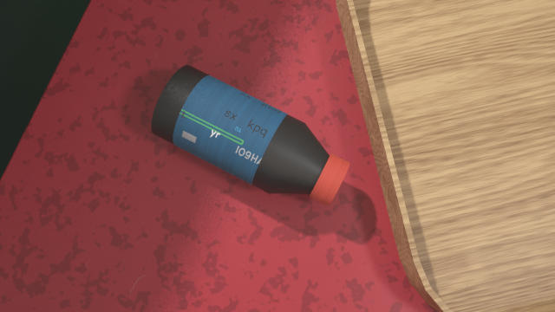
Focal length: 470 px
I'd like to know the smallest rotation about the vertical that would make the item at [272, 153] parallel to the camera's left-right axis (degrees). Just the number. 27
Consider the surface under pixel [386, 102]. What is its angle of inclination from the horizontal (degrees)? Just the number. 0
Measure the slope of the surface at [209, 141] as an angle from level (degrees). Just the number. 36
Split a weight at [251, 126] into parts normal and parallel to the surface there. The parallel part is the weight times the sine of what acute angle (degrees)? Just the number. 9
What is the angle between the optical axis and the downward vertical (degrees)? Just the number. 8
